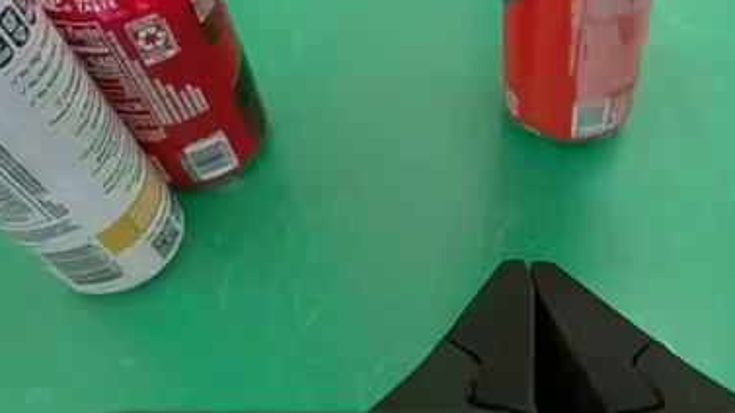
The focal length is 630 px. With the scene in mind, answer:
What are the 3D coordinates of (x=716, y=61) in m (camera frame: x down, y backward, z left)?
(-0.080, -0.321, -0.192)

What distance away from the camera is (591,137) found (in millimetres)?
294

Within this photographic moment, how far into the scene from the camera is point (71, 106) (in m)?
0.218

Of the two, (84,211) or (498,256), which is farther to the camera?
(498,256)

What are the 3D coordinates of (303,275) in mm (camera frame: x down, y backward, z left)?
(30, -286, 26)

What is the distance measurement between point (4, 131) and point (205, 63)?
7.7cm

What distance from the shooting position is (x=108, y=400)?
0.269 m

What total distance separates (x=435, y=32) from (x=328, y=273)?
0.157 m

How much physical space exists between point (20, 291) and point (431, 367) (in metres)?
0.279

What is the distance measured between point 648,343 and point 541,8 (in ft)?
0.637

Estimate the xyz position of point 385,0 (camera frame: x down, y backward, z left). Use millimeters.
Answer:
(-122, -373, -11)

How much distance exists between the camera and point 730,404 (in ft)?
0.188

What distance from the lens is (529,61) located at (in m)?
0.264

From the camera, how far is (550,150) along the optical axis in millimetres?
303

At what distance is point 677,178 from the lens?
286mm

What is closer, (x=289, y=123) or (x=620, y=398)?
(x=620, y=398)

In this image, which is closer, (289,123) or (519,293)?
(519,293)

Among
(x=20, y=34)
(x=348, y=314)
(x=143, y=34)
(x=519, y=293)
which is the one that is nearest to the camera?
(x=519, y=293)

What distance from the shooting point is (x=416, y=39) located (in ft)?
1.159

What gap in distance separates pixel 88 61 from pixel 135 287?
102 millimetres

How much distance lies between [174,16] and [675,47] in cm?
25.8

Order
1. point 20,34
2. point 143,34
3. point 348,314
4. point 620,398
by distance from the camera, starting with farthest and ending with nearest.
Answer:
point 348,314 > point 143,34 > point 20,34 > point 620,398

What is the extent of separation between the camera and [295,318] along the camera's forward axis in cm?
27.5
